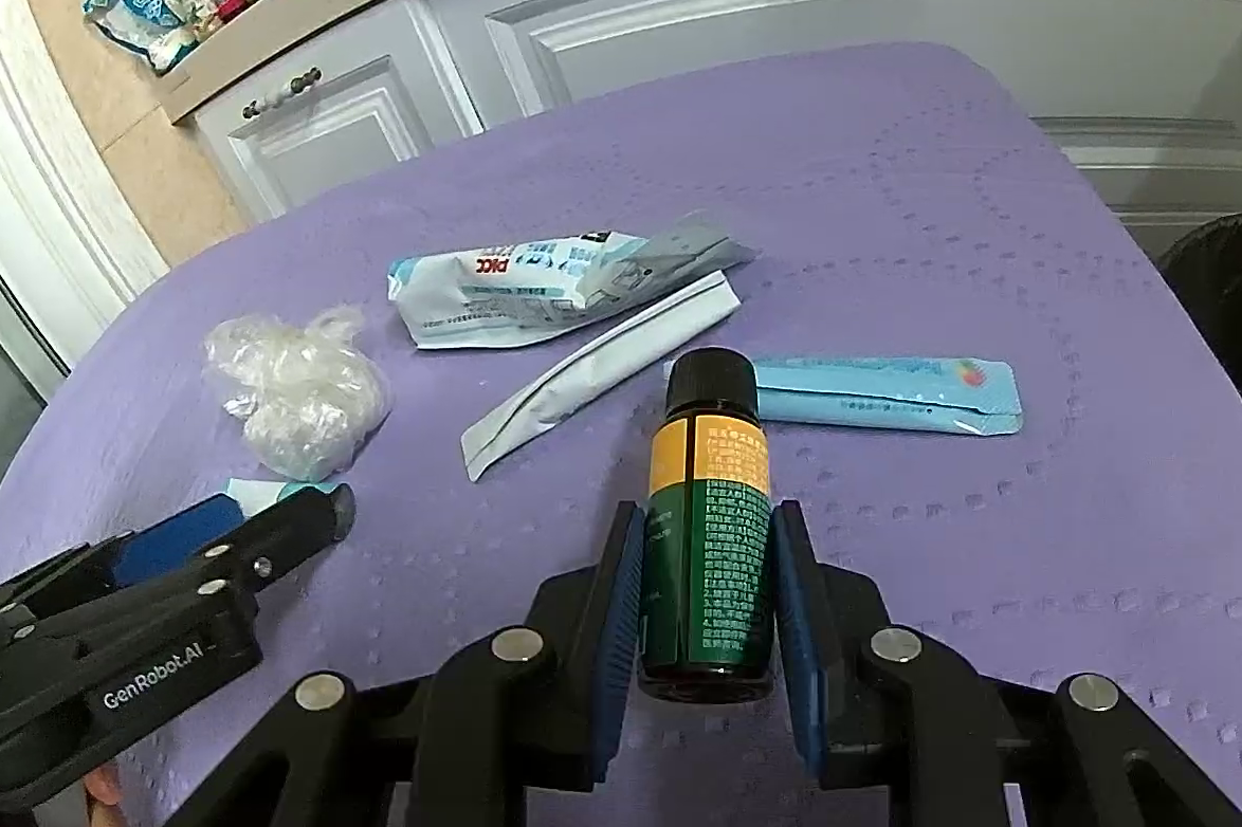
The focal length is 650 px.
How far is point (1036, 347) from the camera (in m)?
0.164
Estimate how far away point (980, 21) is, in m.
0.417
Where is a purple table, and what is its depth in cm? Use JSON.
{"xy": [1026, 579], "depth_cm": 12.0}
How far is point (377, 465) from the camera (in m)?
0.196
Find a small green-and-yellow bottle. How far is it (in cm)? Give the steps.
Pixel: (706, 525)
Edge pixels: (645, 523), (771, 527)
Span in pixels = sqrt((771 - 645)**2 + (527 - 523)**2) = 126 px
Actual span ~ 2.3 cm
Depth = focal length * actual span / span in pixels = 650 * 2.3 / 126 = 11.9 cm
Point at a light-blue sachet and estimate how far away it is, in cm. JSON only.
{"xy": [883, 399], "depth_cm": 15.2}
